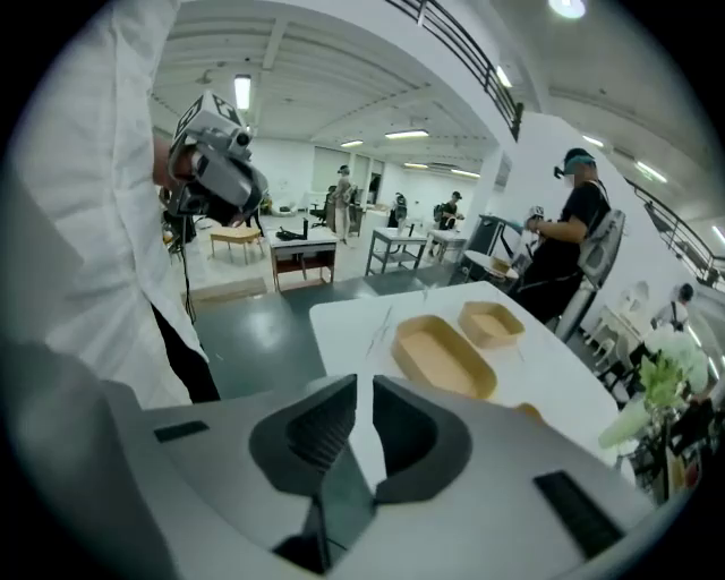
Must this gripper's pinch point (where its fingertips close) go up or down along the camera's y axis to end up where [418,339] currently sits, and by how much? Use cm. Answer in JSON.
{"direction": "down", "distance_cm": 4.4}

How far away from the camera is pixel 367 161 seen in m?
4.96

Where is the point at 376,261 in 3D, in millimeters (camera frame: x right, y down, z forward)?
(194, -437, 2682)

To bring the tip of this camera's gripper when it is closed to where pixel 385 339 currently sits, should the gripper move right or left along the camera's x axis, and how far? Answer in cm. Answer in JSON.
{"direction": "right", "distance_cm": 4.5}

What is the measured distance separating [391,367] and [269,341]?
1109mm

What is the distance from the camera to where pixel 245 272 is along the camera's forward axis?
2.03 metres

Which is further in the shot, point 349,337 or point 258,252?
point 258,252

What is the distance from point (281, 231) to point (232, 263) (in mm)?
1521

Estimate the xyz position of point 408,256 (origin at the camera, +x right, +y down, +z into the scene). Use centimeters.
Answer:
(65.5, -47.8, 248.1)

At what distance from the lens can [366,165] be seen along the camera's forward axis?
502.4 cm

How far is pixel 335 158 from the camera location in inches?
184.41

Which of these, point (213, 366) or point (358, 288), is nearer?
point (213, 366)

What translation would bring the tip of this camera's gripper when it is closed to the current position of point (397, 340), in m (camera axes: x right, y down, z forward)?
(0.059, 0.029, 0.156)

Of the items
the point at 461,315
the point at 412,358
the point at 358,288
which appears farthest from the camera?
the point at 358,288

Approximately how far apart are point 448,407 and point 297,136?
627.3 centimetres

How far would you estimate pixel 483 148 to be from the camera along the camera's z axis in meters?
2.66

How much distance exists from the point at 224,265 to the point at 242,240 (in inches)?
17.93

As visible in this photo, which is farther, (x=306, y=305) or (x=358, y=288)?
(x=358, y=288)

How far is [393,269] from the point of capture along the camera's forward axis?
247.6 cm

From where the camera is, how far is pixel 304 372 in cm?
94.6

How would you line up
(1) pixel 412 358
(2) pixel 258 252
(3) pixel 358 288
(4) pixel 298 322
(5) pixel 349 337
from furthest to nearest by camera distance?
(2) pixel 258 252 → (3) pixel 358 288 → (4) pixel 298 322 → (5) pixel 349 337 → (1) pixel 412 358

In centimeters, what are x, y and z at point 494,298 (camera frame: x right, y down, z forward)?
(46.0, 3.5, 52.1)

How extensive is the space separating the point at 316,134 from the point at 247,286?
187.59 inches

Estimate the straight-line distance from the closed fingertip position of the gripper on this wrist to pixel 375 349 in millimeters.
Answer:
180

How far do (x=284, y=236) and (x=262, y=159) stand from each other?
192.18 inches

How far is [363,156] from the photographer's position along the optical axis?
483.8 centimetres

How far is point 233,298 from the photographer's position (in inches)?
59.46
